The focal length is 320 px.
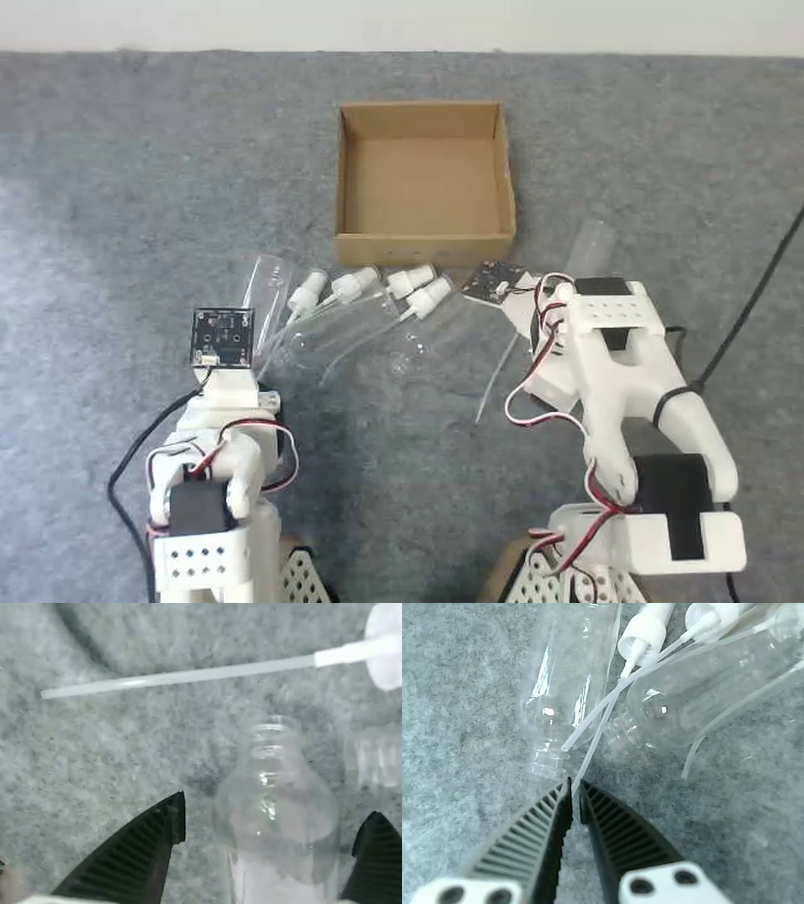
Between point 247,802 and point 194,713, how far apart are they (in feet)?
0.125

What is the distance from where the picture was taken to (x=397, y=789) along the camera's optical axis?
118 millimetres

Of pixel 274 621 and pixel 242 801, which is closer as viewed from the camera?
pixel 274 621

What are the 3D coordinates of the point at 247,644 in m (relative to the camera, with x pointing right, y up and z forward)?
(0.015, 0.035, 0.100)

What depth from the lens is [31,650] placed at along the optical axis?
0.106 meters

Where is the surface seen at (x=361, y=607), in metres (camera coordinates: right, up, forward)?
(0.048, 0.044, 0.094)

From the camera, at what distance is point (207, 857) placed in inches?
5.47

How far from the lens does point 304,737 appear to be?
112 mm

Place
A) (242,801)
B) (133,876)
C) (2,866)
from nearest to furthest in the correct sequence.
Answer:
(133,876) → (242,801) → (2,866)

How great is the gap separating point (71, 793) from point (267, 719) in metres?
0.083

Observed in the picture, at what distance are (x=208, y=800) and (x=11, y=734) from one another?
0.078 metres

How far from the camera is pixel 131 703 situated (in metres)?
0.111

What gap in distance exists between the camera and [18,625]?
0.104 meters

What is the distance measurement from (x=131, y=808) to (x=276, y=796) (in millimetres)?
59

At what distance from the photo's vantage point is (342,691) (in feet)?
0.342

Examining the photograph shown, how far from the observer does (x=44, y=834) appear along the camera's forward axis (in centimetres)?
14.2

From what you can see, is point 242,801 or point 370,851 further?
point 242,801

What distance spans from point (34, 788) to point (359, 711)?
127mm

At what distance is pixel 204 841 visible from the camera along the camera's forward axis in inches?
5.32

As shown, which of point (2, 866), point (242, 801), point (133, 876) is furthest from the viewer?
point (2, 866)

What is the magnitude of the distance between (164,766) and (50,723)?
0.144 ft

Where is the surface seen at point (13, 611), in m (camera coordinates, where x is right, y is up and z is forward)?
(-0.059, 0.045, 0.102)
